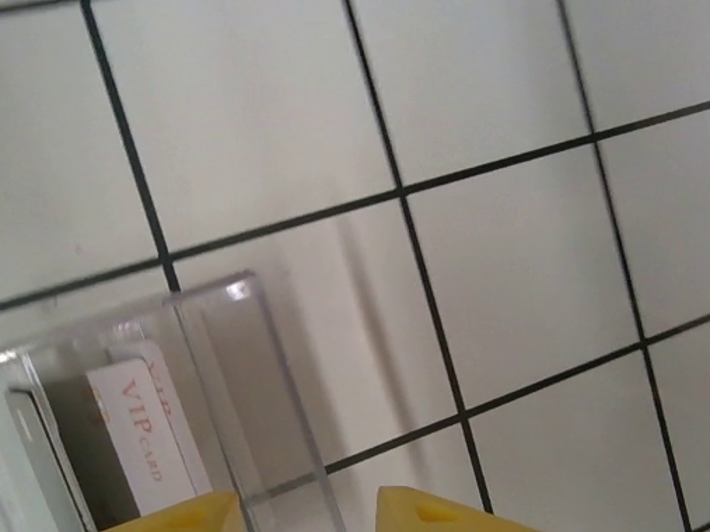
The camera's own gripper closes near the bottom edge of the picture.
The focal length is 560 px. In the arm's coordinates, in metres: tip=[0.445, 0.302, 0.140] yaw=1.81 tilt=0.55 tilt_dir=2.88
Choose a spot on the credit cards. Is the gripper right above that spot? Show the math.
Credit cards: pixel (136, 427)
Where the gripper would land: (215, 408)
Error right in the picture ≈ -0.029 m
Error up in the picture ≈ 0.002 m
Picture right, in the arm's axes = (cos(yaw), sin(yaw)) = (cos(1.81), sin(1.81)) = (-0.237, 0.972)
Picture up, in the arm's axes = (-sin(yaw), cos(yaw)) = (-0.972, -0.237)
Move = error right × picture right + error up × picture up = -0.029 × (-0.237, 0.972) + 0.002 × (-0.972, -0.237) = (0.005, -0.029) m
Goal = tip + move = (0.445, 0.302) + (0.005, -0.029) = (0.450, 0.273) m
Distance to move = √(0.005² + (-0.029)²) = 0.029 m
Lined up (within 0.02 m)? 0.029 ≥ 0.02, so no
